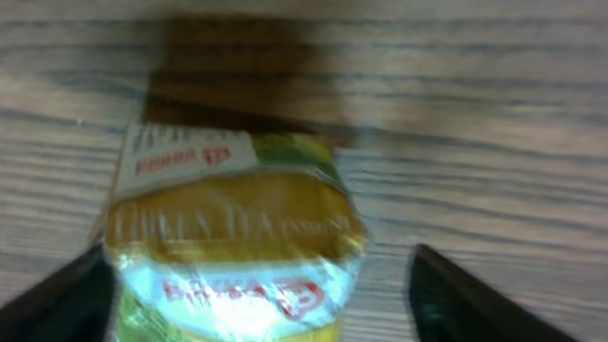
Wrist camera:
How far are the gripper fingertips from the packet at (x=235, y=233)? 0.9 inches.
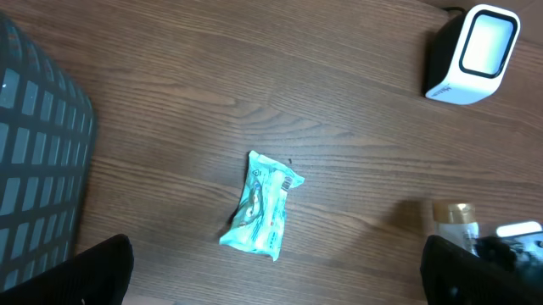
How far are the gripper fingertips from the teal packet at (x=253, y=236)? 10.4 inches.
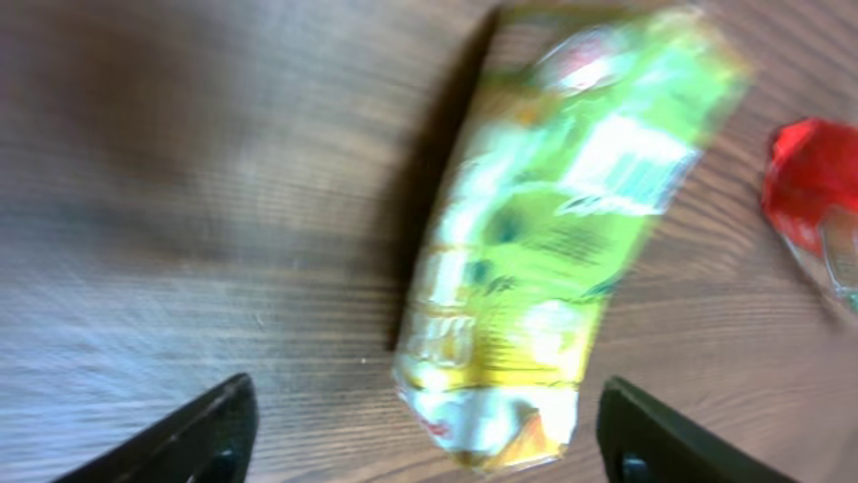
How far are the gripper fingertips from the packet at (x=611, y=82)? 3.3 inches.
